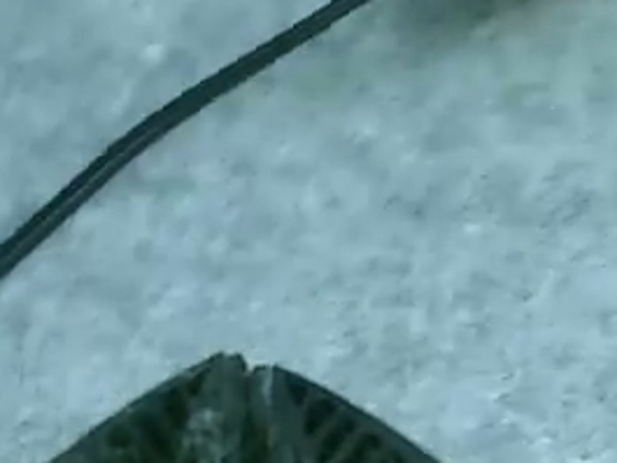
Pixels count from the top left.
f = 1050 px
- how far away is the spot at pixel x=539, y=77 from the camera in this shot
1. 93.8 cm
2. 19.4 cm
3. 55.5 cm
4. 32.8 cm
- 2. 19.4 cm
- How far is it from the spot at pixel x=178, y=43 over to the spot at pixel x=597, y=366?
1. 32.9 cm
2. 5.7 cm
3. 18.4 cm
4. 10.3 cm
- 4. 10.3 cm
- Compute the norm of the vector from the spot at pixel x=210, y=331 to the spot at pixel x=539, y=77.
1. 7.8 cm
2. 12.0 cm
- 1. 7.8 cm
- Along the viewing direction, how far away is the spot at pixel x=47, y=275?
1. 19.8 cm
2. 42.4 cm
3. 4.3 cm
4. 9.3 cm
- 1. 19.8 cm
